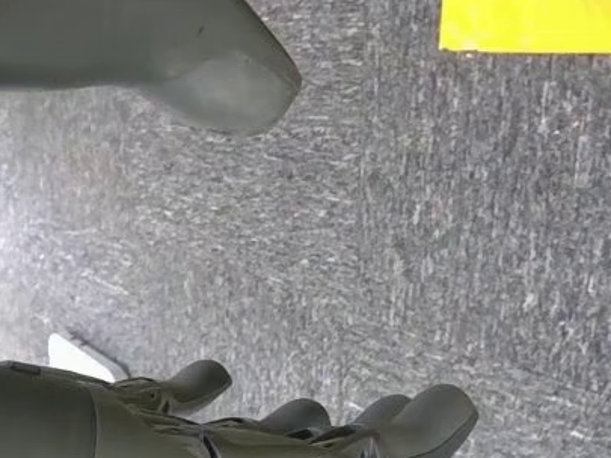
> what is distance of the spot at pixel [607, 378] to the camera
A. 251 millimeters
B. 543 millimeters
B
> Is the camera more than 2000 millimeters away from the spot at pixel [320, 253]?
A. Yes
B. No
B
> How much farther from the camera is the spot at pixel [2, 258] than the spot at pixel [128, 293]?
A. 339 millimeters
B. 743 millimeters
A
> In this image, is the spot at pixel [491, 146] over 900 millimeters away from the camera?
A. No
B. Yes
A
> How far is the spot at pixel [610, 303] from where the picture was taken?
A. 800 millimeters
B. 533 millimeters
B
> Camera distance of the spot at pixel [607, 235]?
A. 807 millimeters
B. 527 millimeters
B
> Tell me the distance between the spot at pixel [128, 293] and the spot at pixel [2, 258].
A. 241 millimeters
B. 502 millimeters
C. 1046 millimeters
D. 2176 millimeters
B
